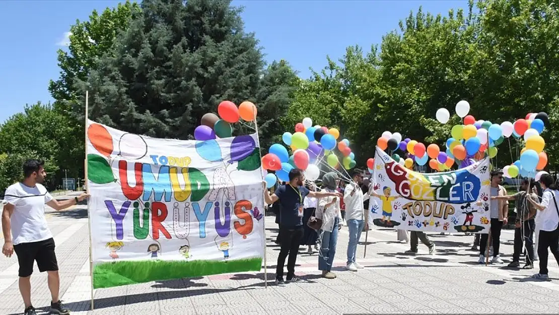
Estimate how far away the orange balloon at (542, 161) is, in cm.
1010.9
